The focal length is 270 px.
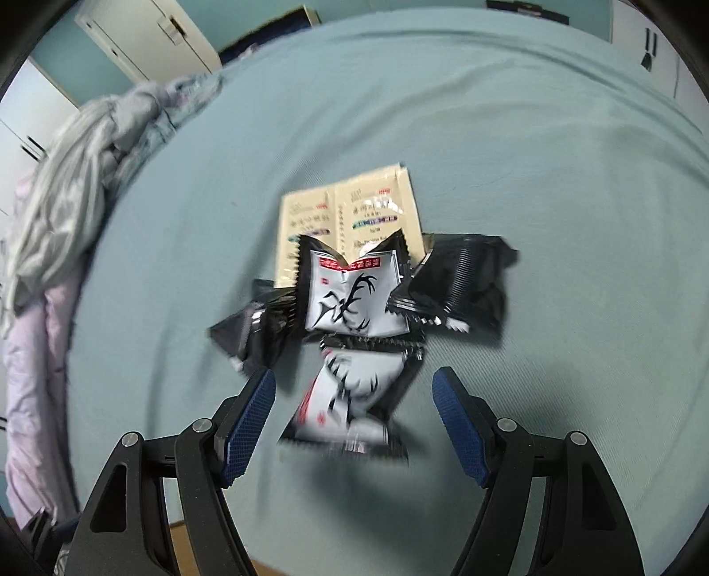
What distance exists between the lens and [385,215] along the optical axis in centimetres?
16.1

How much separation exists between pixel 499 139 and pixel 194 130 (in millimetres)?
478

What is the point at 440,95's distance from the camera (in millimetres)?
194

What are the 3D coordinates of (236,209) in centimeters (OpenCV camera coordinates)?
(-10.3, -8.0, 21.5)

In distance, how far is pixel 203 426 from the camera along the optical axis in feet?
0.233

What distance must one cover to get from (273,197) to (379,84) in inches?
6.98

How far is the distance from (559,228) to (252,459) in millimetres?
234

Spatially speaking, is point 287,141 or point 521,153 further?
point 287,141

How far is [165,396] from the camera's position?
0.174 meters

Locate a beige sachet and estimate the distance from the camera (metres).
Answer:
(355, 213), 0.169 metres

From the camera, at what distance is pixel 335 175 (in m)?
0.188

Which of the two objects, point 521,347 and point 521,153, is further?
point 521,153

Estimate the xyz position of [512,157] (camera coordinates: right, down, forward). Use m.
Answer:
(0.113, -0.102, 0.152)

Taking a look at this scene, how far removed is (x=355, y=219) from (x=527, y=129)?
0.543 feet

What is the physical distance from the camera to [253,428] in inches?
3.40

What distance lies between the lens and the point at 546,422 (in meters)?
0.100

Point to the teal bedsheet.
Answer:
[576,177]

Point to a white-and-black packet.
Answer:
(355, 297)

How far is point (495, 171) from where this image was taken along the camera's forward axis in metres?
0.152

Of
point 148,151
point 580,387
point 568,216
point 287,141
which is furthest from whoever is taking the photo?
point 148,151
